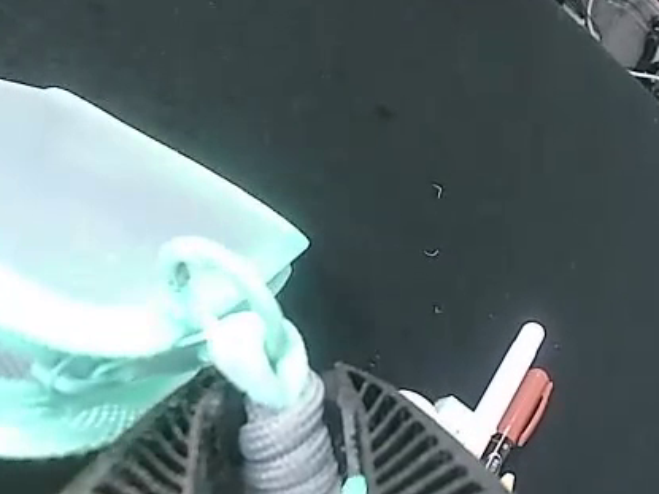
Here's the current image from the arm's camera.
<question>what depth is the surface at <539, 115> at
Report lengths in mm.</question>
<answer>roughly 408 mm</answer>
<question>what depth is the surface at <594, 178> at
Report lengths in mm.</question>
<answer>roughly 405 mm</answer>
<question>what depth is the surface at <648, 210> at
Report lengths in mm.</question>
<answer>roughly 410 mm</answer>
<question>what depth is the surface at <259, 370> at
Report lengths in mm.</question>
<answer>roughly 121 mm</answer>
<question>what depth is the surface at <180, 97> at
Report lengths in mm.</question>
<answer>roughly 339 mm</answer>
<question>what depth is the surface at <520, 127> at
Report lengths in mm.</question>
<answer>roughly 400 mm</answer>
